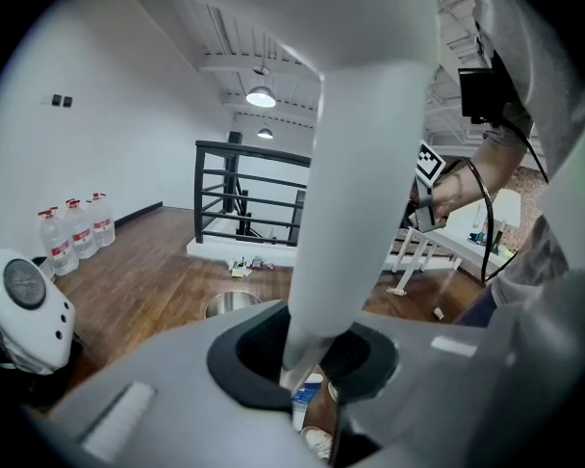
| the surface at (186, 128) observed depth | 219 centimetres |
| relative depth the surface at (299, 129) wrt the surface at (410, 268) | 415 centimetres |
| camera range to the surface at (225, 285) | 100 centimetres |
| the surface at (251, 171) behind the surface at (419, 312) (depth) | 463 centimetres |
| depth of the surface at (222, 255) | 126 centimetres |
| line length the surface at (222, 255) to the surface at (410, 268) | 179 centimetres |
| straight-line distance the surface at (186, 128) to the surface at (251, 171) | 350 centimetres |
